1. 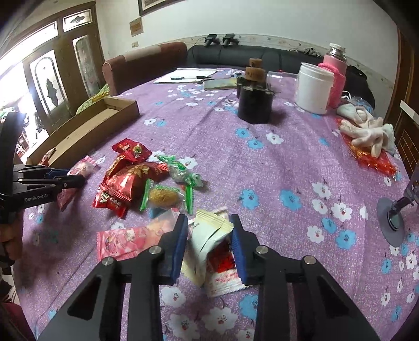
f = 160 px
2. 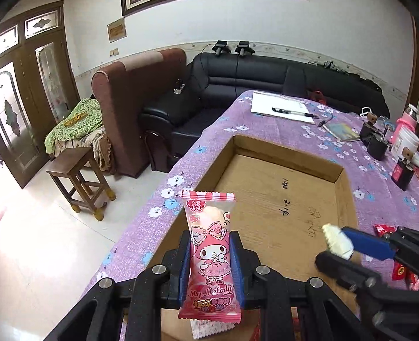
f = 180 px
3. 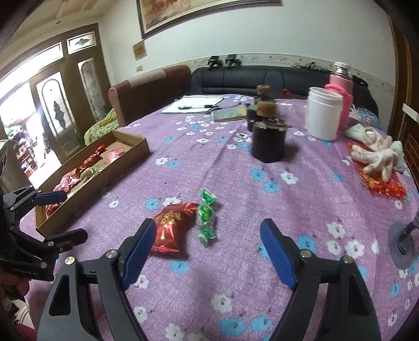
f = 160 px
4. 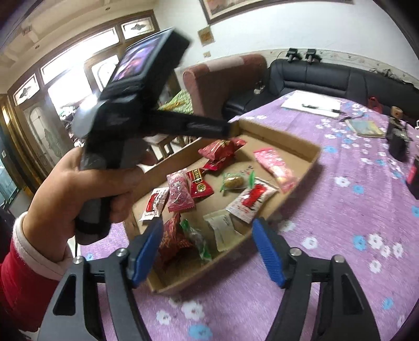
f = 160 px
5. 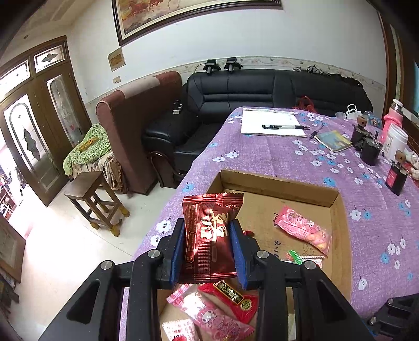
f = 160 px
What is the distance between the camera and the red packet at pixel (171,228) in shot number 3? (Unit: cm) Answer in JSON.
{"estimate_cm": 16.3}

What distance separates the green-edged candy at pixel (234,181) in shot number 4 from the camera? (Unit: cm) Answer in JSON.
{"estimate_cm": 23.3}

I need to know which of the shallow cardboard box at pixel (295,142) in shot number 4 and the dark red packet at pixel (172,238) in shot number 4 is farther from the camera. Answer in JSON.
{"estimate": "shallow cardboard box"}

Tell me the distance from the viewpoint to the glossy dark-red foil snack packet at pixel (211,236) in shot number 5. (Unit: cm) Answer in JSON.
{"estimate_cm": 10.2}

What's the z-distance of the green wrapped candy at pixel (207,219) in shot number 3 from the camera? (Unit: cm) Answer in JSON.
{"estimate_cm": 17.6}

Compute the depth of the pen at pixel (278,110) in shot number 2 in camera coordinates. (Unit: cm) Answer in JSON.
{"estimate_cm": 47.2}

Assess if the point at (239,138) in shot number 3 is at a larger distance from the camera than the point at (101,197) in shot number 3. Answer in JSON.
{"estimate": true}

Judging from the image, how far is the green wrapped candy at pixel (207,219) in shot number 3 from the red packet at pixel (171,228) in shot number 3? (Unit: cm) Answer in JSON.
{"estimate_cm": 4.1}

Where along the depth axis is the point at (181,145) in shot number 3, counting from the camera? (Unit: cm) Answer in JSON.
{"estimate_cm": 33.6}

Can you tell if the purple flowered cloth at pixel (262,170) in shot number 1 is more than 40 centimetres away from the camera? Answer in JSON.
{"estimate": false}

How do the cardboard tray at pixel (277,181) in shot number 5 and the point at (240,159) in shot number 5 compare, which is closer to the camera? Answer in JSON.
{"estimate": "cardboard tray at pixel (277,181) in shot number 5"}

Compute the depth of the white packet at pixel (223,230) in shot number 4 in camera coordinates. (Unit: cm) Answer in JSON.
{"estimate_cm": 17.8}

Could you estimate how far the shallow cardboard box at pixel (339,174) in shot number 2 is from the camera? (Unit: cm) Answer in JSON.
{"estimate_cm": 24.4}

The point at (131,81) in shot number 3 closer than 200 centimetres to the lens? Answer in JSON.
{"estimate": true}

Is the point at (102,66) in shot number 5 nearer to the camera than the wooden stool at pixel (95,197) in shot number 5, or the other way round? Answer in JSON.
{"estimate": "wooden stool at pixel (95,197) in shot number 5"}

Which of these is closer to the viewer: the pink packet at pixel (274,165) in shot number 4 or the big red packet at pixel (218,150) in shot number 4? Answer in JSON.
{"estimate": "pink packet"}

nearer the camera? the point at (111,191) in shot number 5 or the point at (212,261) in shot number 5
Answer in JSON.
{"estimate": "point at (212,261) in shot number 5"}

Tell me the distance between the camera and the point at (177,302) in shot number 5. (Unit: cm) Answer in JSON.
{"estimate_cm": 13.9}

